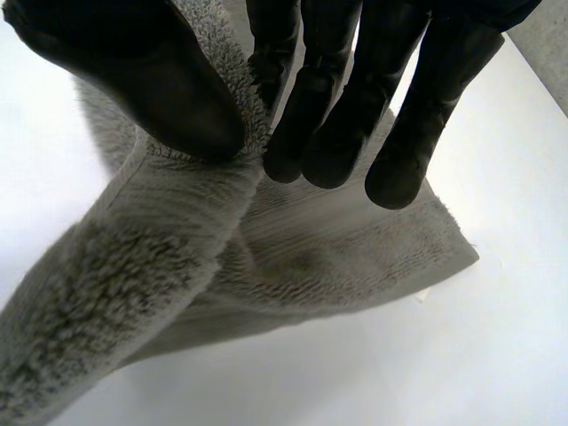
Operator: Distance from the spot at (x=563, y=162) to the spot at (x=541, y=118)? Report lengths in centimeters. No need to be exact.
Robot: 8cm.
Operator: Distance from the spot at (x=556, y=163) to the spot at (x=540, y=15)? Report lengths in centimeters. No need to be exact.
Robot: 25cm.
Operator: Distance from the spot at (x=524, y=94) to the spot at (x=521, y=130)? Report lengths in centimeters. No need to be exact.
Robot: 8cm.
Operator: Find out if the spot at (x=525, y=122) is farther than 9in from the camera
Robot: Yes.
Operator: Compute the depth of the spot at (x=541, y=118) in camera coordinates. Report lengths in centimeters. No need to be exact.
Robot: 52cm.
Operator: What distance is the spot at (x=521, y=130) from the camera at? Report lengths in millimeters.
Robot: 487mm.
